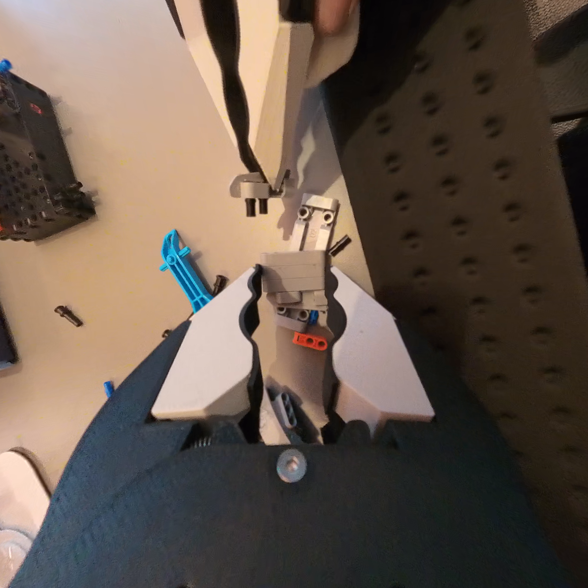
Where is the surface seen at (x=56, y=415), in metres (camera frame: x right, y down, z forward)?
(-0.227, 0.117, 0.236)

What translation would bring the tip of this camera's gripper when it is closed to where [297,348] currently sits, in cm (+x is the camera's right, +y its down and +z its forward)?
(0.2, 5.5, 2.5)

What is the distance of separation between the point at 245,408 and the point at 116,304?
0.634 ft

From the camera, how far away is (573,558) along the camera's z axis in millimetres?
133

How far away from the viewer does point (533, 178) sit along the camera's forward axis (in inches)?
4.74

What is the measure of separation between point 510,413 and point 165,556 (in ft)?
0.550

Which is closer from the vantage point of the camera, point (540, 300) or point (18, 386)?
point (540, 300)

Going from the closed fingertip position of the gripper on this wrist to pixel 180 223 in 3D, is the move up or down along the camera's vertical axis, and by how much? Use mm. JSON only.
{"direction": "up", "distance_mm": 38}

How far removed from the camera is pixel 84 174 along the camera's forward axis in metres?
0.200

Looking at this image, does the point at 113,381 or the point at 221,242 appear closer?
the point at 221,242

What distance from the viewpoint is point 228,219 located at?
0.583 feet

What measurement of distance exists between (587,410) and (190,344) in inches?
7.59

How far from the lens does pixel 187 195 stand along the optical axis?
18.3 centimetres

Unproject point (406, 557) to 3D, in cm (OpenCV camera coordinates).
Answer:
(1.8, 4.1, 3.8)

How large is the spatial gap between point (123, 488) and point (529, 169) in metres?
0.193

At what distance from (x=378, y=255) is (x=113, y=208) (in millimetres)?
207

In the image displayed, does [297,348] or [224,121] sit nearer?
[224,121]

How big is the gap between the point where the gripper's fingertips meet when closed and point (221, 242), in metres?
0.065

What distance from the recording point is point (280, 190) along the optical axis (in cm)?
13.6

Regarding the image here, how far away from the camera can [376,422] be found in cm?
6.3

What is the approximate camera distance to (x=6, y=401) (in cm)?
25.0

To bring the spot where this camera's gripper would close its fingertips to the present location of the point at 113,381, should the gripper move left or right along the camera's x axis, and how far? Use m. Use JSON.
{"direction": "left", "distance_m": 0.158}

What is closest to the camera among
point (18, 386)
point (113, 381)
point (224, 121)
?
point (224, 121)

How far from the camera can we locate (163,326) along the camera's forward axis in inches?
7.86

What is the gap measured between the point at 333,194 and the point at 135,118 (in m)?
0.162

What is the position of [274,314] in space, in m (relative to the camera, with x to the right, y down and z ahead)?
(-0.014, 0.015, 0.177)

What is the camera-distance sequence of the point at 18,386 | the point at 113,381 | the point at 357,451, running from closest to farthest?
the point at 357,451
the point at 113,381
the point at 18,386
